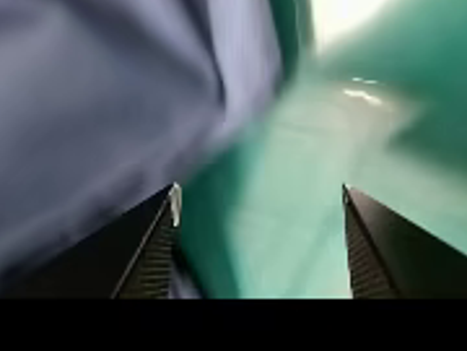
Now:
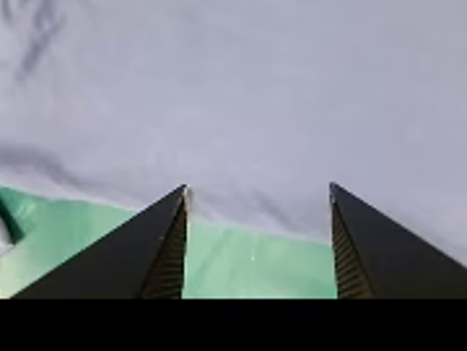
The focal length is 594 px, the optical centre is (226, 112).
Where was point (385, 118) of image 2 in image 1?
out of view
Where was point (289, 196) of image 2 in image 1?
out of view
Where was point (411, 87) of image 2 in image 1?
out of view
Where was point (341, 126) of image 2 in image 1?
out of view
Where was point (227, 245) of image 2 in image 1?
out of view
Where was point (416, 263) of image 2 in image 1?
on the gripper
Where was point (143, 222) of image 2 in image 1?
on the gripper
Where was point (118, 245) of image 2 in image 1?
on the gripper
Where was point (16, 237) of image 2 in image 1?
out of view
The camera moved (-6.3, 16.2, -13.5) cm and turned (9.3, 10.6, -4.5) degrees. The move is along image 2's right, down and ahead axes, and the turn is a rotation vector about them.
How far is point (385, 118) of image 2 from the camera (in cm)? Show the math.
Same point in image 1: out of view, so can't triangulate
Depth ≈ 34.4 cm
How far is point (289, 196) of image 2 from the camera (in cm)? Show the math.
Same point in image 1: out of view, so can't triangulate
Depth ≈ 38.4 cm
